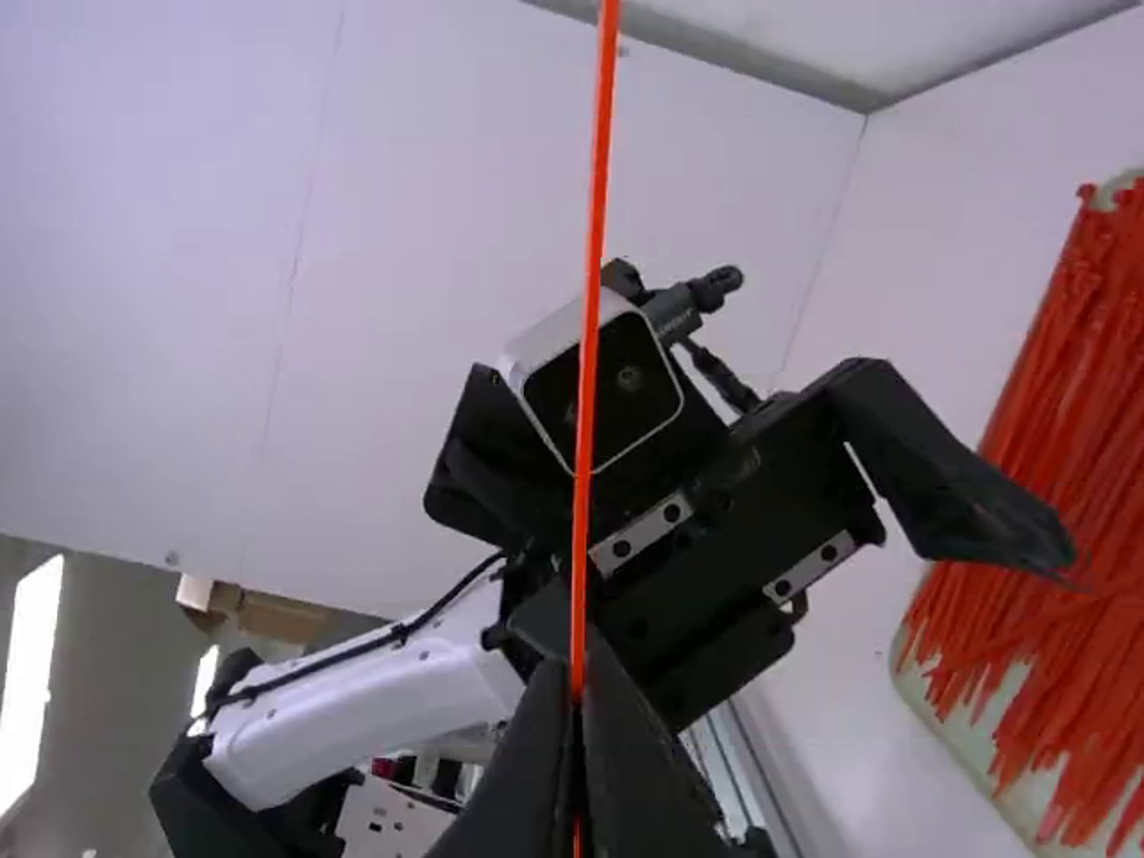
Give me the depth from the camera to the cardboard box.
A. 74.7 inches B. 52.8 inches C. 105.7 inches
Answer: C
